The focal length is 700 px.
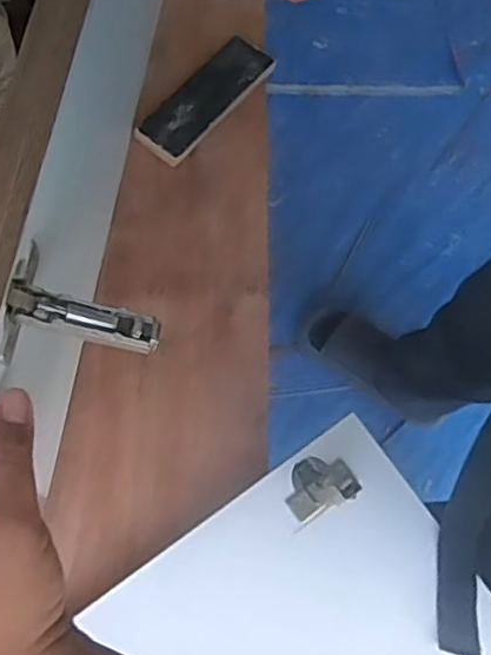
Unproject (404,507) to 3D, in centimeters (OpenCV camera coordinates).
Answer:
(13.0, 14.6, 64.1)

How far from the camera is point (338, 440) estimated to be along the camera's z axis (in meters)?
0.642

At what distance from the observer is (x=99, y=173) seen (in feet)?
2.265

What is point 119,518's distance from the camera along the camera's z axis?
611 mm

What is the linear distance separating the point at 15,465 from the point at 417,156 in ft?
4.546

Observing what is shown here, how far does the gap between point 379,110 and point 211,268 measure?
101.4 cm

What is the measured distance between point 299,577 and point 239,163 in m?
0.397

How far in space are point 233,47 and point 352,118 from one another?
838mm

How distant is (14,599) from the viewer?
0.299 metres

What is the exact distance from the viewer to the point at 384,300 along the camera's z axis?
1.361 metres

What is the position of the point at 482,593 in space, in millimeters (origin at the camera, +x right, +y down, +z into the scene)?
(185, 207, 631)

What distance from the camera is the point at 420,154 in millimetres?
1542

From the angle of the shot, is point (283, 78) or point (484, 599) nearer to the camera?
point (484, 599)

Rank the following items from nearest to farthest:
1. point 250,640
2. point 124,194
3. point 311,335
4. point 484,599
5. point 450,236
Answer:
point 250,640 < point 484,599 < point 124,194 < point 311,335 < point 450,236

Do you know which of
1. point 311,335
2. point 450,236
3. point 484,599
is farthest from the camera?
point 450,236

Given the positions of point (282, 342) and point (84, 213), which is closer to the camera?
point (84, 213)

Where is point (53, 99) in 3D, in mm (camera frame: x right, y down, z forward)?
(-96, -114, 332)

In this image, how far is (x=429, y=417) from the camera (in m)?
1.306

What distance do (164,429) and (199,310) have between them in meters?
0.115

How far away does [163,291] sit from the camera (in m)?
0.675

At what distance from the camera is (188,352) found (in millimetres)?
669

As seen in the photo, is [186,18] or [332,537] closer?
[332,537]

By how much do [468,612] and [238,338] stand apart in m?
0.282
